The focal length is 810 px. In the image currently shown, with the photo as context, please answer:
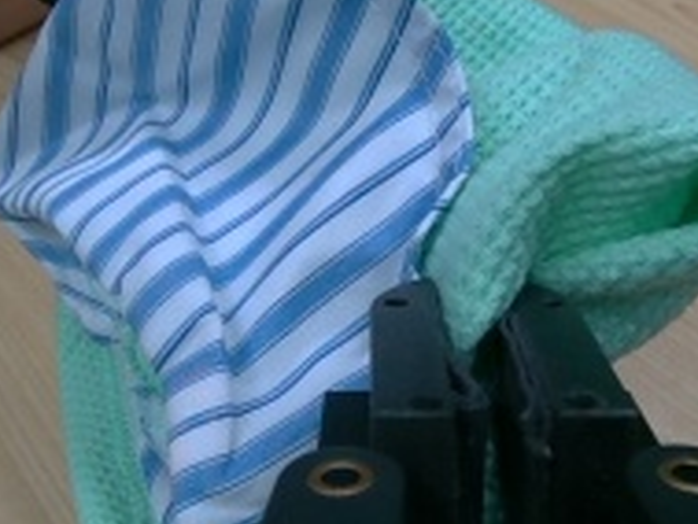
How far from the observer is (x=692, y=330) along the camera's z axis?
22.5 centimetres

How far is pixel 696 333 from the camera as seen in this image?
0.224 meters

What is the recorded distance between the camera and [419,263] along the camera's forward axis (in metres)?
0.104

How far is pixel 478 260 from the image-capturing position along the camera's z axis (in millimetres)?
94

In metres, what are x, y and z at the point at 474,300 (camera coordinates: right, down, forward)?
(0.015, 0.005, 0.093)

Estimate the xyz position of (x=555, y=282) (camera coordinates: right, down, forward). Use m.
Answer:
(0.026, 0.003, 0.101)

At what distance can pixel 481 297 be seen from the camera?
9.3 centimetres

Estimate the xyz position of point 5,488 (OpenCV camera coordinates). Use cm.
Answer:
(-8.9, 5.9, 21.1)

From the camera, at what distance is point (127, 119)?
15.2 centimetres

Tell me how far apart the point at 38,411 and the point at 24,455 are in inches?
0.51

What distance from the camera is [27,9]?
32.1 centimetres

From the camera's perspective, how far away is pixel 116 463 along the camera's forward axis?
0.607 feet

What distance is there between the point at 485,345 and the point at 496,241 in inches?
0.48

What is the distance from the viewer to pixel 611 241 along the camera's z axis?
0.344 ft

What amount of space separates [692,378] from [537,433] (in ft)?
0.531
